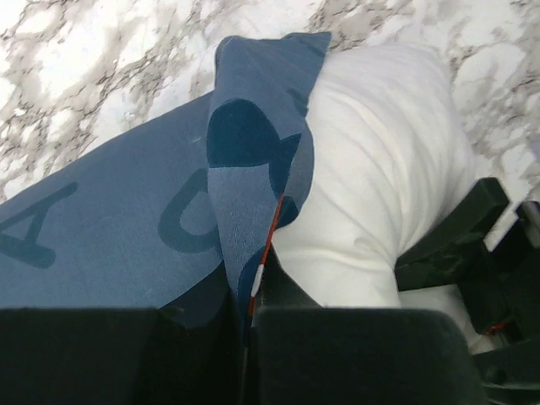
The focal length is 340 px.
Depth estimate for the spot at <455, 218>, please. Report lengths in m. 0.210m.
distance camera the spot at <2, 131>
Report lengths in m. 0.377m.
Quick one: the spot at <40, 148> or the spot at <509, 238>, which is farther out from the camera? The spot at <40, 148>.
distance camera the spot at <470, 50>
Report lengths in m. 0.372m.
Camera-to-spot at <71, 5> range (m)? 0.367m.
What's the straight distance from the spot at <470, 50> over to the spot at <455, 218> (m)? 0.262m.
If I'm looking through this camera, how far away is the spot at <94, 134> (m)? 0.377m.
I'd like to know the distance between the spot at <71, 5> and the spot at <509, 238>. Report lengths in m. 0.459m.
